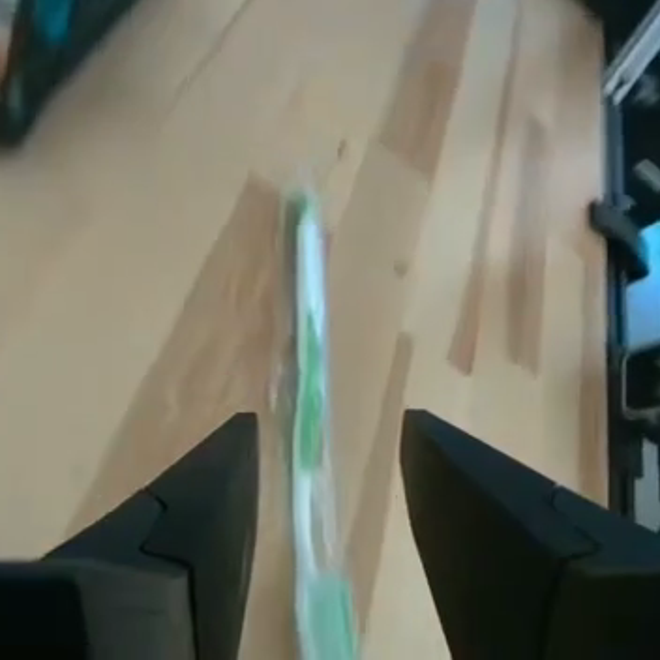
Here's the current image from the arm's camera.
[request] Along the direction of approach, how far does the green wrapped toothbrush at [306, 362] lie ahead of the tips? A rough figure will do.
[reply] 12 centimeters.
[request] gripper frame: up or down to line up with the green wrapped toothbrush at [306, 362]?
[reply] Down.
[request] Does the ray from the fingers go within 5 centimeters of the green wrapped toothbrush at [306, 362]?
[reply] yes
